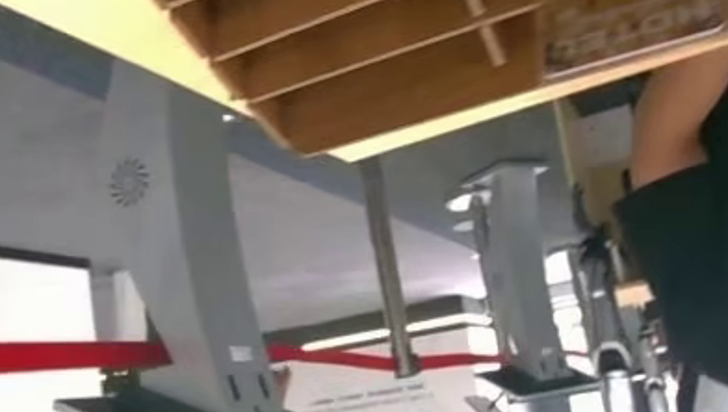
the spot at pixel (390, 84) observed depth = 33.8 cm
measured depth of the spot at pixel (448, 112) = 32.9 cm
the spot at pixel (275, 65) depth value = 33.1 cm
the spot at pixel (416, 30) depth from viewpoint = 31.1 cm
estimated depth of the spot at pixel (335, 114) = 34.8 cm
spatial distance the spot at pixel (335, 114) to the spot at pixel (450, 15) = 6.8 cm
